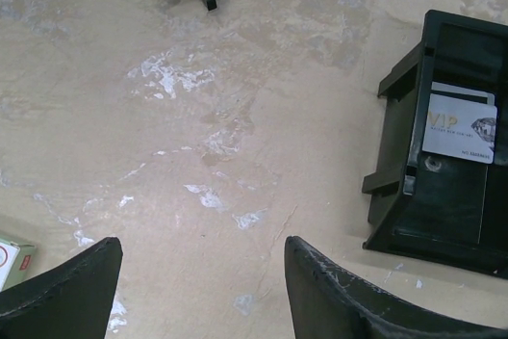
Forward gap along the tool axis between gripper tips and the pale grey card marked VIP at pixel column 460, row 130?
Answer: 0.173 meters
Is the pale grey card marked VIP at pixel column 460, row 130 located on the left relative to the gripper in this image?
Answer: No
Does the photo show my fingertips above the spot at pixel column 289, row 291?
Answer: Yes
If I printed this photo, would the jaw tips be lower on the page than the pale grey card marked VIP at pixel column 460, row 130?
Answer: Yes
